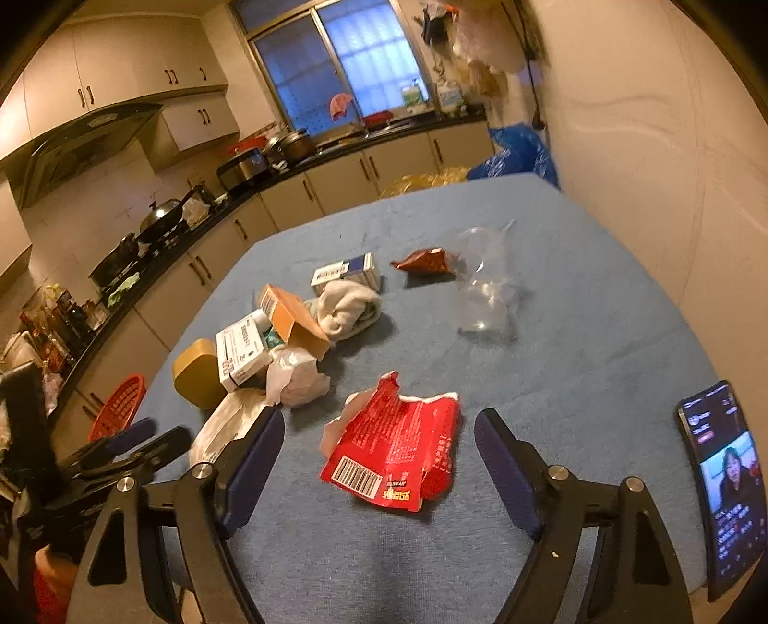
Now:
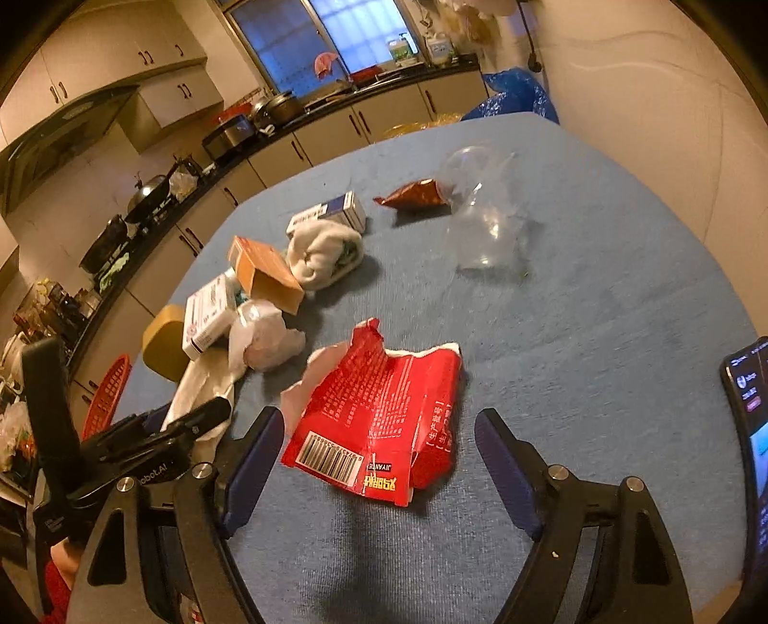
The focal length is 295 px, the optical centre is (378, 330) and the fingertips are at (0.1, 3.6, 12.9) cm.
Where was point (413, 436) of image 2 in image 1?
[423, 460]
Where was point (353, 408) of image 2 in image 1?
[375, 439]
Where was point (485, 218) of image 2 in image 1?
[483, 293]
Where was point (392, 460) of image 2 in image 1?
[406, 478]
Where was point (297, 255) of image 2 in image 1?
[326, 310]
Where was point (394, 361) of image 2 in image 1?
[407, 405]
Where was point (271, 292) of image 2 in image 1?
[302, 340]
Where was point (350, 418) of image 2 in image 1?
[372, 447]
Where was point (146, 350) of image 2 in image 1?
[177, 378]
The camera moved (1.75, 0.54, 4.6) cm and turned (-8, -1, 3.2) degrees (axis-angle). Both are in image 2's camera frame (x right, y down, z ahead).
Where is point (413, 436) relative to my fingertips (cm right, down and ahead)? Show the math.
In image 1: (423, 460)
Lens distortion: too large to triangulate
Depth by eye ≈ 12.2 cm
Right of the camera ≈ 1.5 cm
Down from the camera ≈ 4.6 cm
From the fingertips = (right, down, depth) - fingertips = (1.5, 4.6, 12.2) - (0.1, 3.6, 12.9) = (1.4, 1.0, -0.7) cm
Between the fingers? yes
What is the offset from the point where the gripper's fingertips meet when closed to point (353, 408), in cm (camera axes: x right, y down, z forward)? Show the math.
In image 1: (375, 439)
Lens distortion: small
Without the rotation = (375, 439) rotated by (8, 1, -3.2) degrees = (385, 394)
Parallax in x = 385 - 353 = 32 px
Pixels from centre = 385 - 378 = 7 px
Depth = (focal length · move right - pixels from centre · move ahead) / parallax = (295 · 1.75 - 7 · 4.6) / 32 = (516.25 - 32.2) / 32 = 484.05 / 32 = 15.1 cm
Right of the camera = (x - centre x) · depth / focal length = (353 - 378) · 15.1 / 295 = -1.3 cm
Down from the camera = (y - centre y) · depth / focal length = (408 - 330) · 15.1 / 295 = 4.0 cm
From the fingertips = (right, down, depth) - fingertips = (-1.3, 4.0, 15.1) - (0.1, 3.6, 12.9) = (-1.4, 0.4, 2.2) cm
Between the fingers? no
